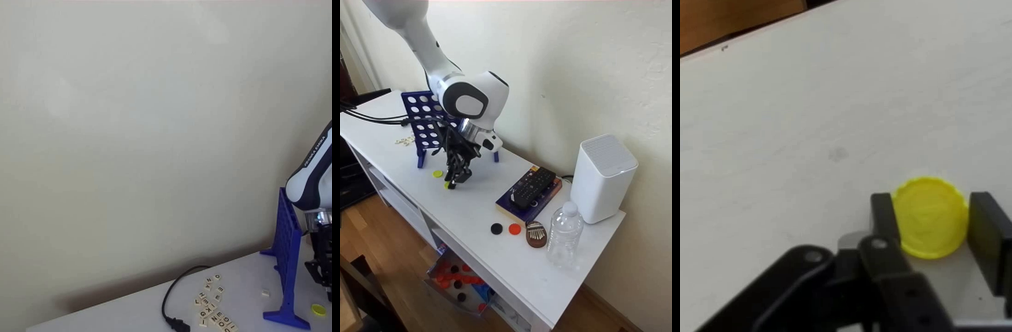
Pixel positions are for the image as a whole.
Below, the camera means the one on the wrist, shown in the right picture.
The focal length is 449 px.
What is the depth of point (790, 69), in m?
0.20
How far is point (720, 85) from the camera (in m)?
0.20
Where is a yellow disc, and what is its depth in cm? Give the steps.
Pixel: (931, 227)
Endpoints: (924, 176), (941, 258)
Apparent size = sqrt((941 - 924)^2 + (258 - 176)^2) = 84 px
Real size ≈ 3.3 cm
Depth = focal length * real size / apparent size = 449 * 3.3 / 84 = 17.6 cm
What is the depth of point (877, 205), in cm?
15.5
